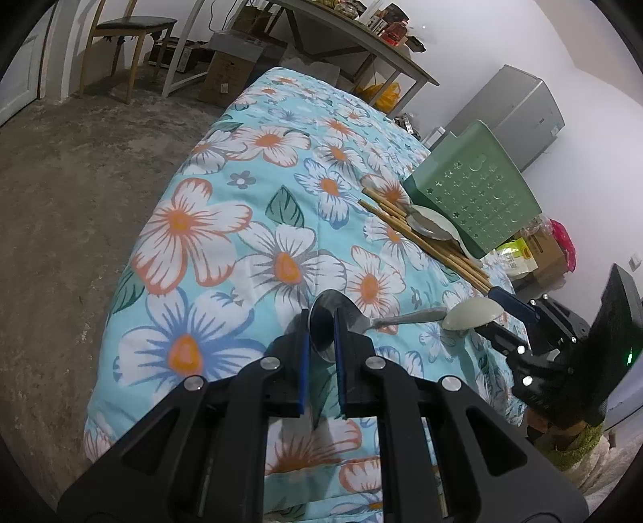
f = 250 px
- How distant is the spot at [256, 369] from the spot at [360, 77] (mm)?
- The actual distance between the spot at [360, 77] and the spot at [256, 369] is close to 2078 millimeters.
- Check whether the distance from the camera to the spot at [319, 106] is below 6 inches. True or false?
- false
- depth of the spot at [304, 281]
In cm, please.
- From the viewpoint of this photo, the spot at [304, 281] is 12.9 centimeters away.
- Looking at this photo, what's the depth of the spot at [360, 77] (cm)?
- The depth of the spot at [360, 77] is 154.6 centimeters.
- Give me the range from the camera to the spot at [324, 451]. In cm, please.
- Seen from the camera, the spot at [324, 451] lies at a depth of 8.7 centimeters.
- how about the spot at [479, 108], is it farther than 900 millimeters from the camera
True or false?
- true
